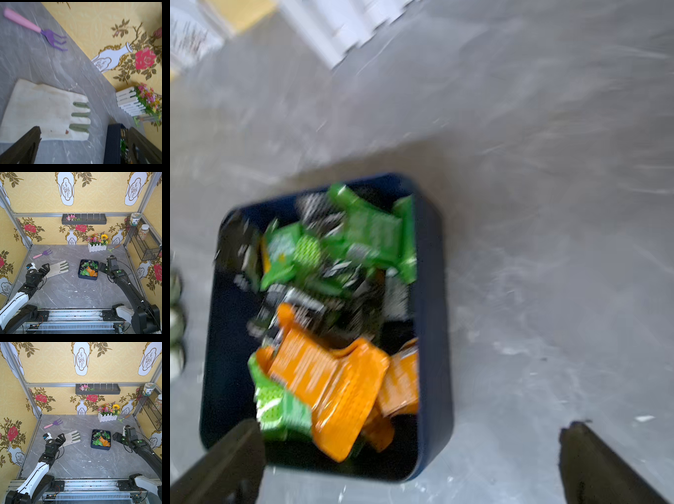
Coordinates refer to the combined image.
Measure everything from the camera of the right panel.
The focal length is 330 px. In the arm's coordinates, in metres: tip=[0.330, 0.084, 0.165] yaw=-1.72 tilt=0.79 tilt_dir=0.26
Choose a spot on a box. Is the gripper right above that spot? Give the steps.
Box: pixel (435, 310)
Going straight down, the gripper lands at: (485, 379)
Error right in the picture ≈ -0.028 m
Error up in the picture ≈ 0.044 m
Picture right, in the arm's axes = (cos(yaw), sin(yaw)) = (cos(-1.72), sin(-1.72)) = (-0.149, -0.989)
Picture up, in the arm's axes = (-sin(yaw), cos(yaw)) = (0.989, -0.149)
Move = error right × picture right + error up × picture up = -0.028 × (-0.149, -0.989) + 0.044 × (0.989, -0.149) = (0.048, 0.021) m
Target = tip + move = (0.330, 0.084) + (0.048, 0.021) = (0.378, 0.105) m
Length of the move = √(0.048² + 0.021²) = 0.052 m
Lined up (within 0.02 m)? 0.052 ≥ 0.02, so no
